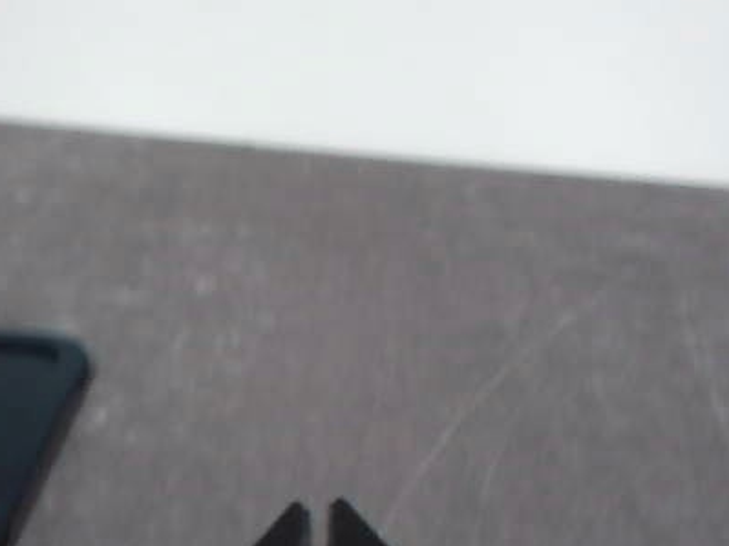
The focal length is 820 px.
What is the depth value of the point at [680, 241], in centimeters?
About 60.4 centimeters

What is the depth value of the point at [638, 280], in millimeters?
About 538 millimeters

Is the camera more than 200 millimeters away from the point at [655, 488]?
Yes

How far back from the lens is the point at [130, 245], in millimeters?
About 492 millimeters

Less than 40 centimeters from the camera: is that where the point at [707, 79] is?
No

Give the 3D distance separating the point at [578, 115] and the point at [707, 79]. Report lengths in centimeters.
About 10.0 centimeters

